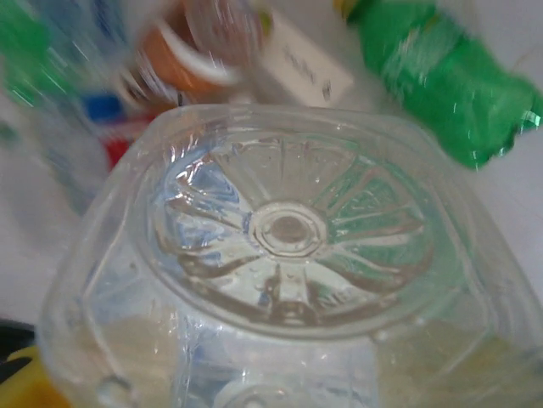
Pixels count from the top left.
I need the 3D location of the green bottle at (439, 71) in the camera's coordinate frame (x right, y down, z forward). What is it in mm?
[105, -81, 204]
